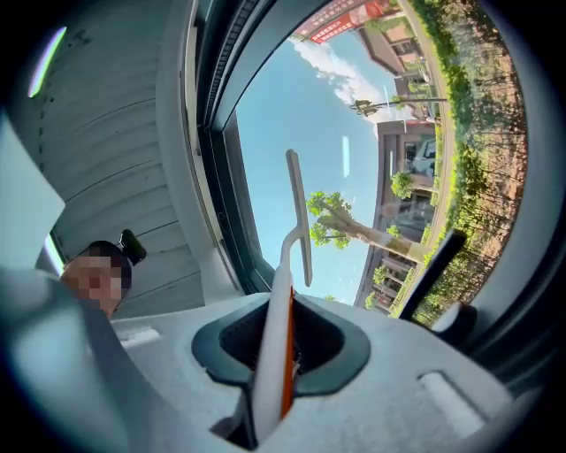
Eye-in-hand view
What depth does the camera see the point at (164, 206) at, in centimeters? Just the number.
113.4
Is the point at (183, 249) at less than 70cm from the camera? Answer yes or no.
no
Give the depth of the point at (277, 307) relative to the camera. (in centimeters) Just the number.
8.6
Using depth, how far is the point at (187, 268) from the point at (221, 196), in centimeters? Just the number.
144.5
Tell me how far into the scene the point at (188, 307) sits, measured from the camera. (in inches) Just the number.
60.2
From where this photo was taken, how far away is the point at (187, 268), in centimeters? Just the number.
143.2
